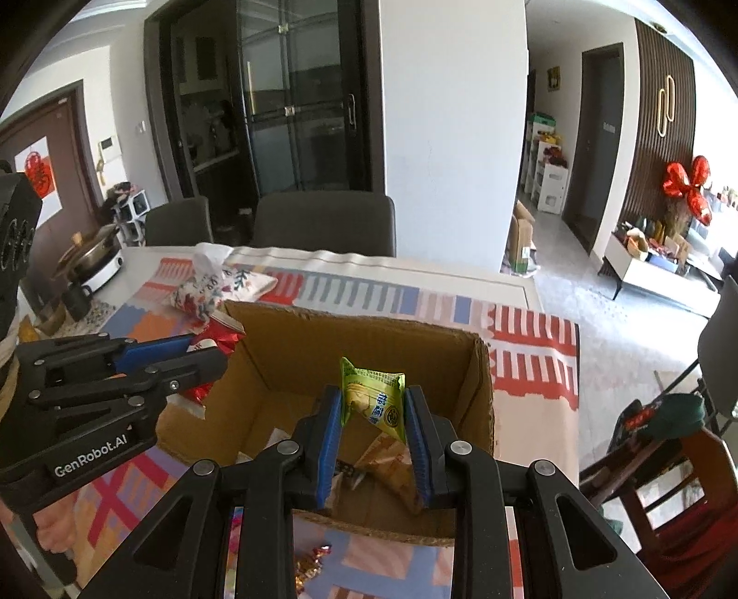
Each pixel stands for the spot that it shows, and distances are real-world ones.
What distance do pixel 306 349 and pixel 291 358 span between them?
28 mm

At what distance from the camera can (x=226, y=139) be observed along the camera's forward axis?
2346 millimetres

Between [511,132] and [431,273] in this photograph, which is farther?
[511,132]

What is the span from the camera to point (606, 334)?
1.339 meters

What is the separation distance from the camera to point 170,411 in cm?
17.1

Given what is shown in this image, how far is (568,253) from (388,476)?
2597 mm

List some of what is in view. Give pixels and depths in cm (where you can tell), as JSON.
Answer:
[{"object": "open cardboard box", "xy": [482, 391], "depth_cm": 17.8}, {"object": "cooking pot", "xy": [95, 262]}, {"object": "green snack packet", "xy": [376, 401], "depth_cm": 11.1}]

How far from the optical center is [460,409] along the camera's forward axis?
237mm

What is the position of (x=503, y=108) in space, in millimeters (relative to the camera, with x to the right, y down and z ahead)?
(523, -840, 821)

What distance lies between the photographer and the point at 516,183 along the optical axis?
1028mm

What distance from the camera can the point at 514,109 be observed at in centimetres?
81.0

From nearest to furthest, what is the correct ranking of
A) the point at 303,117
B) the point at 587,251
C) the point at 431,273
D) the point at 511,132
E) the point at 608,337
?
the point at 431,273, the point at 511,132, the point at 303,117, the point at 608,337, the point at 587,251

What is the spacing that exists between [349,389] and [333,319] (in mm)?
113

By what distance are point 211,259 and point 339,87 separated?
3.714 ft

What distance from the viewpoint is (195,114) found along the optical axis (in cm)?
178.4

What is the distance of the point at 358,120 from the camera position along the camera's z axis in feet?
3.559

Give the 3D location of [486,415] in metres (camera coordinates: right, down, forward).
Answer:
(0.070, 0.061, 0.159)

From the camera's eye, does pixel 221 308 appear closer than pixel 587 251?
Yes
